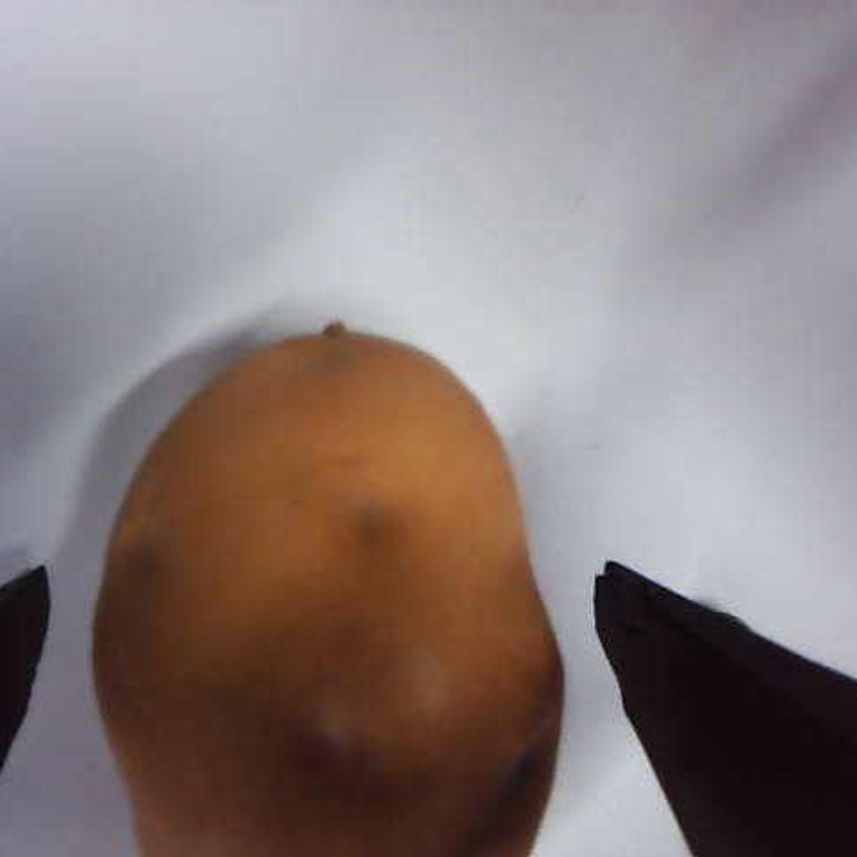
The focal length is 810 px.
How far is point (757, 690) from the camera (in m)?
0.083
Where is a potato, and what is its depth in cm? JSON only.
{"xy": [331, 607], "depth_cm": 10.0}
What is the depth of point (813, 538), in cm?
16.6
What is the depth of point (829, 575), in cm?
16.5
